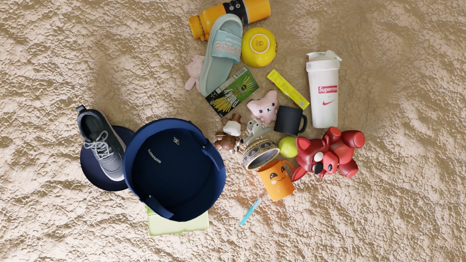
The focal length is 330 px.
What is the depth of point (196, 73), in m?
0.965
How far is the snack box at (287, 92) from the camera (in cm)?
99.8
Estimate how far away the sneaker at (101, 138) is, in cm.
94.8
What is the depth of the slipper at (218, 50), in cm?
94.4
